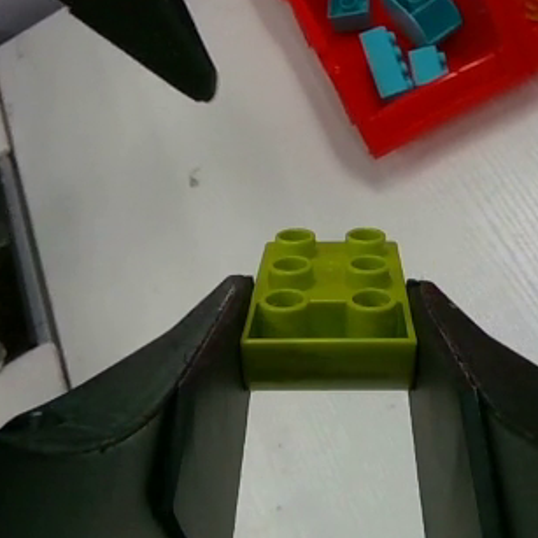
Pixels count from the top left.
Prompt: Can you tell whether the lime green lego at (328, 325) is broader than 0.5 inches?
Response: Yes

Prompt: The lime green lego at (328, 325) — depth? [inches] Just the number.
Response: 5.1

